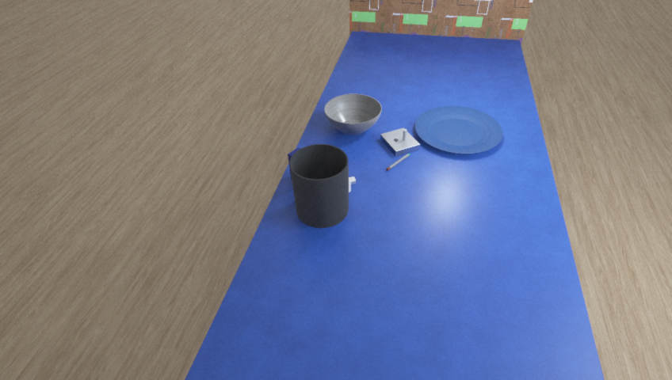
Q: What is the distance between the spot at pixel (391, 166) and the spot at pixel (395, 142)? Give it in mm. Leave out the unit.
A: 103
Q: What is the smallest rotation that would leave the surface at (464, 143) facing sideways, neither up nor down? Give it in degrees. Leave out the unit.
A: 84
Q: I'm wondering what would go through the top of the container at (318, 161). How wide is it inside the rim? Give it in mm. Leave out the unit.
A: 130
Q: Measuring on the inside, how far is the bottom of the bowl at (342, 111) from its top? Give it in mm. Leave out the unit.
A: 69
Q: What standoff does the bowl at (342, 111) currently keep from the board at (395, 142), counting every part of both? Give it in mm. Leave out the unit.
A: 35
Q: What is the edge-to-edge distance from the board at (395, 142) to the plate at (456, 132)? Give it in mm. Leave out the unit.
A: 20
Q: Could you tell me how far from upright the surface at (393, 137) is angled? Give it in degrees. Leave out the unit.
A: 86
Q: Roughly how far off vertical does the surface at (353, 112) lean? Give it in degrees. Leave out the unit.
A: 43
